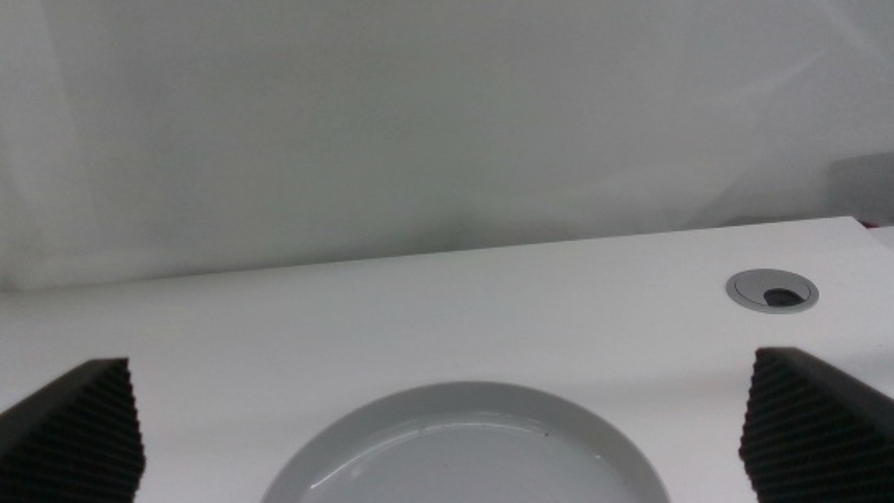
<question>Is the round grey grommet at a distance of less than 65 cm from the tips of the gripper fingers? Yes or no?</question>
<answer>Yes</answer>
